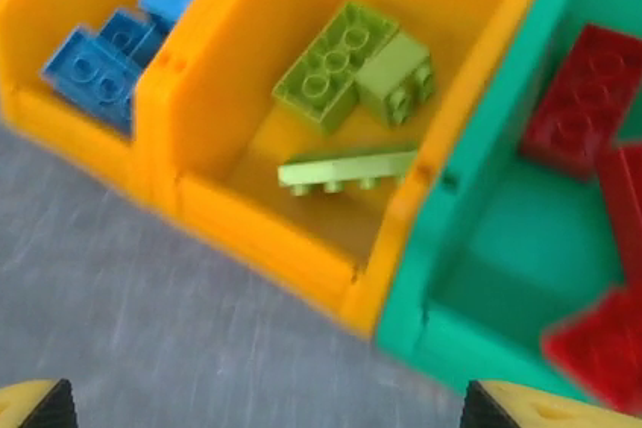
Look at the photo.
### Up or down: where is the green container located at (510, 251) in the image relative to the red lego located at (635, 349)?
up

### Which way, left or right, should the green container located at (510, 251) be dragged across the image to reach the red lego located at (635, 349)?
right

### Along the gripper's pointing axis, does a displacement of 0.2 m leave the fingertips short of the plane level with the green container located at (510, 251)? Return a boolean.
false

